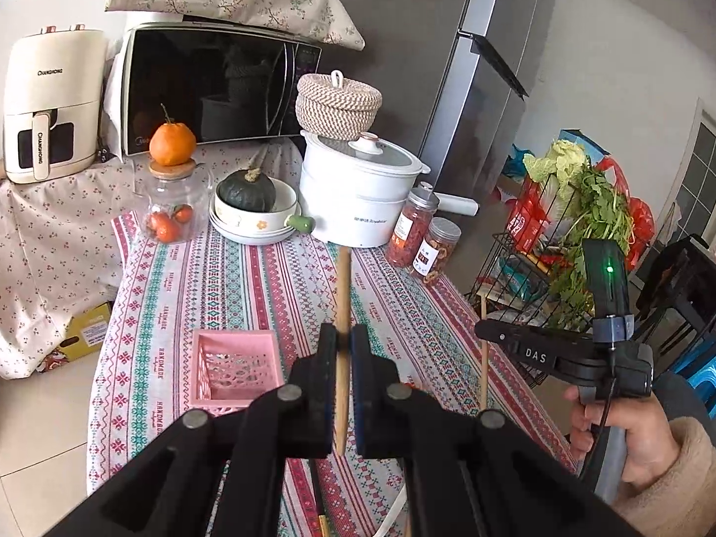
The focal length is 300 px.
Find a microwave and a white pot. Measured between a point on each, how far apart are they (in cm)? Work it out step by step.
Microwave: at (226, 81), depth ≈ 50.1 cm
White pot: at (346, 218), depth ≈ 52.7 cm
Offset across the image ≈ 37.1 cm
Depth offset = 52.7 - 50.1 = 2.6 cm
Distance = √(offset across the image² + depth offset²) = √(37.1² + 2.6²) = 37.2 cm
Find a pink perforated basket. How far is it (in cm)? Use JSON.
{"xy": [236, 365], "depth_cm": 27.2}
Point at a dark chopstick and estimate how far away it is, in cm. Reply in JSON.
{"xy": [313, 465], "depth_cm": 24.7}
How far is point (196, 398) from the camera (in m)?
0.189
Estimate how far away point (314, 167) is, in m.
0.513
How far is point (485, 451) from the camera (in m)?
0.056
